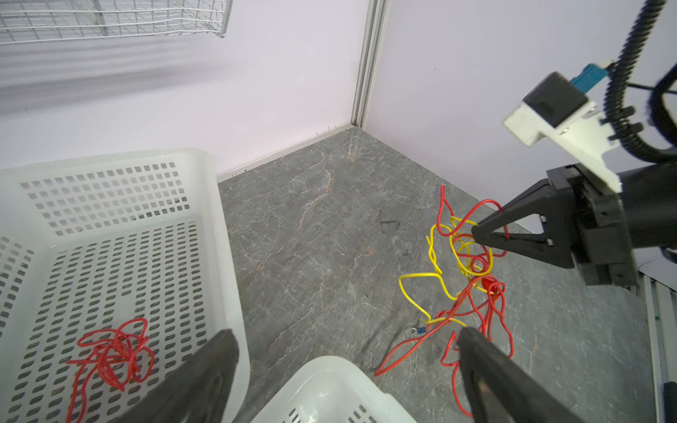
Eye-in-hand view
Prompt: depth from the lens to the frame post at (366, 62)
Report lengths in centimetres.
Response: The distance between the lens and the frame post at (366, 62) is 64.8 cm.

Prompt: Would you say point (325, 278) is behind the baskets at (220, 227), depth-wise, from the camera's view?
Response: yes

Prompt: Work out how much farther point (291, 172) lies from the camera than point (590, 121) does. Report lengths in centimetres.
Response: Relative to the camera, point (291, 172) is deeper than point (590, 121) by 34.7 cm.

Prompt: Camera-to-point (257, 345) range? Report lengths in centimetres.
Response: From the viewpoint of this photo, point (257, 345) is 29.2 cm away.

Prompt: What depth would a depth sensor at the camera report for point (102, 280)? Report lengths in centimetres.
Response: Point (102, 280) appears at a camera distance of 31.4 cm.

